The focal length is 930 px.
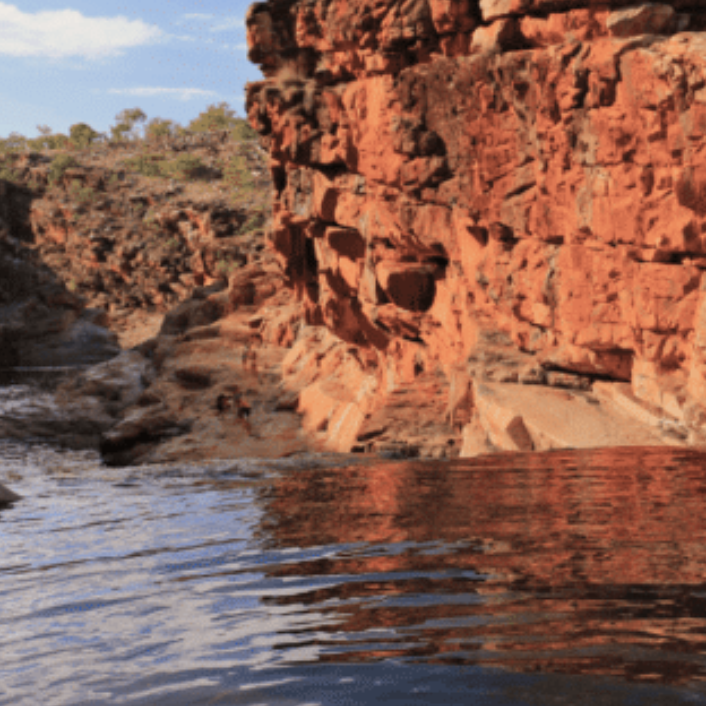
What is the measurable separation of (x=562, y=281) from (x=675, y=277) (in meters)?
2.65

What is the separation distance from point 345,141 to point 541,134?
26.9 ft

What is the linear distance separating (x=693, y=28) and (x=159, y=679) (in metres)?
18.2

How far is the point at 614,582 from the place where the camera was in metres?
4.83

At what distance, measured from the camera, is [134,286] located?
66102 mm

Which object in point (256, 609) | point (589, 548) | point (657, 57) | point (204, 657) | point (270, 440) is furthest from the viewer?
point (270, 440)

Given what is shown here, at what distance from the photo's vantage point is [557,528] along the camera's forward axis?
21.9 feet

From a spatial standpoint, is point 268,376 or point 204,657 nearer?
point 204,657

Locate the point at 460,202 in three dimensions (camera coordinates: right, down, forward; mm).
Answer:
(2690, -3761, 22742)

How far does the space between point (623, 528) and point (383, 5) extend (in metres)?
19.8

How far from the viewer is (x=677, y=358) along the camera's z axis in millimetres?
17558

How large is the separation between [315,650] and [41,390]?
4271 cm

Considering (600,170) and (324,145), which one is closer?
(600,170)

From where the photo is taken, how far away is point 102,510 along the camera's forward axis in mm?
8611

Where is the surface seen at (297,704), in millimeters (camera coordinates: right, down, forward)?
(-183, 1196, 3284)

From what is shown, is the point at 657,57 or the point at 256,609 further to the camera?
the point at 657,57

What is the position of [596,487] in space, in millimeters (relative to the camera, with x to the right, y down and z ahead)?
(2357, 1290, 8941)

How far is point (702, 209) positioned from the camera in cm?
1680

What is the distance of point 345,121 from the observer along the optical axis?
26.4m

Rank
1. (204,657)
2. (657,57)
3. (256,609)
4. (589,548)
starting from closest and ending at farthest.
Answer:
(204,657) < (256,609) < (589,548) < (657,57)

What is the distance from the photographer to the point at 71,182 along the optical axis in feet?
257

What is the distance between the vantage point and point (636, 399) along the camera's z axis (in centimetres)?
1824

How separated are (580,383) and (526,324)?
6.52 ft
